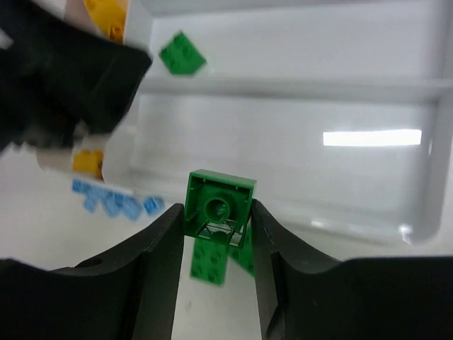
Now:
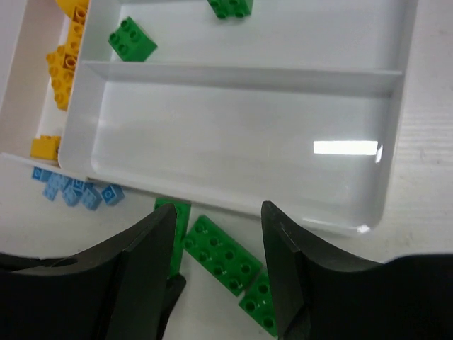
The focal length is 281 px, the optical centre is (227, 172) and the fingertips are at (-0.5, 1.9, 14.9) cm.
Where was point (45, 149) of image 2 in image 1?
[87, 164]
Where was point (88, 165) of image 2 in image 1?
[127, 177]
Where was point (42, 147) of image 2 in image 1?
[84, 161]
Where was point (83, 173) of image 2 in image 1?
[124, 185]
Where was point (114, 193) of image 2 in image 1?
[155, 204]
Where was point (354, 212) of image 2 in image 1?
[403, 219]
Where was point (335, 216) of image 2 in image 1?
[380, 223]
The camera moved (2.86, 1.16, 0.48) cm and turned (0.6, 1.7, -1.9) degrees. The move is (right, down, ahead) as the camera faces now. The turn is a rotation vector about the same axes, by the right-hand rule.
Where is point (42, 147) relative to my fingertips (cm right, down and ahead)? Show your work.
Match in image 1: (84, 161)
Lens distortion: small
Without the rotation = (84, 161) rotated by (-0.6, -1.7, 1.9) degrees = (74, 159)
Parallax in x = 74 - 42 = 32 px
Pixels from centre = 74 - 227 = -153 px
Depth = (focal length * move right - pixels from centre * move ahead) / parallax = (281 * 2.86 - (-153) * 0.48) / 32 = (803.66 - (-73.44)) / 32 = 877.1 / 32 = 27.4 cm
Right of the camera ≈ -18.3 cm
Down from the camera ≈ -2.4 cm
Offset = (right, down, depth) - fingertips = (-18.3, -2.4, 27.4) - (-0.5, 1.9, 14.9) = (-17.8, -4.3, 12.5) cm
If I closed now, would that point be between the fingertips? no
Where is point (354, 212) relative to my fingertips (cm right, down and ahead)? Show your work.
Match in image 1: (403, 219)
Lens distortion: small
Without the rotation = (403, 219) rotated by (-0.6, -1.7, 1.9) degrees = (390, 227)
Parallax in x = 390 - 354 = 36 px
Pixels from centre = 390 - 227 = 163 px
Depth = (focal length * move right - pixels from centre * move ahead) / parallax = (281 * 2.86 - 163 * 0.48) / 36 = (803.66 - 78.24) / 36 = 725.42 / 36 = 20.2 cm
Right of the camera = (x - centre x) * depth / focal length = (354 - 227) * 20.2 / 281 = 9.1 cm
Down from the camera = (y - centre y) * depth / focal length = (212 - 172) * 20.2 / 281 = 2.9 cm
Offset = (right, down, depth) - fingertips = (9.1, 2.9, 20.2) - (-0.5, 1.9, 14.9) = (9.6, 1.0, 5.3) cm
If I closed now, would that point be between the fingertips? no
